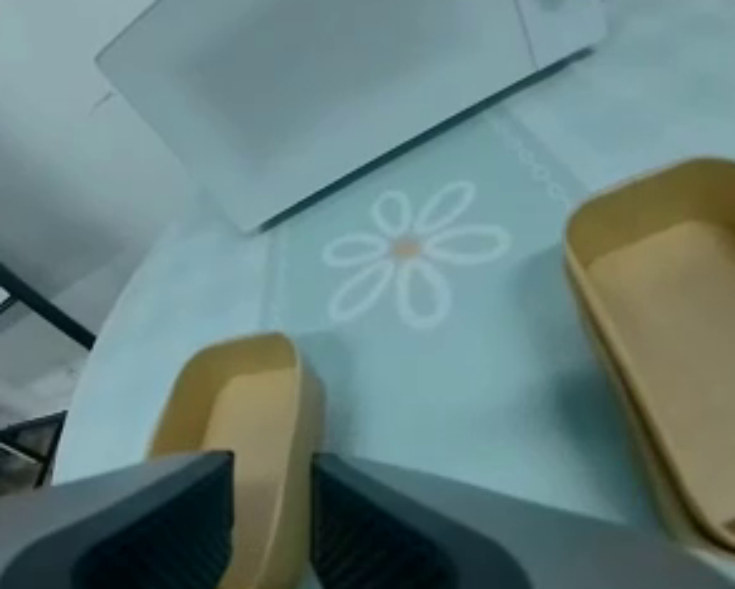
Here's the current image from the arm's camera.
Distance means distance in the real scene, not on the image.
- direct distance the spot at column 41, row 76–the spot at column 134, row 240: 48cm.
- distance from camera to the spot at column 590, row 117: 31cm.
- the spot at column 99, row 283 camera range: 99cm.
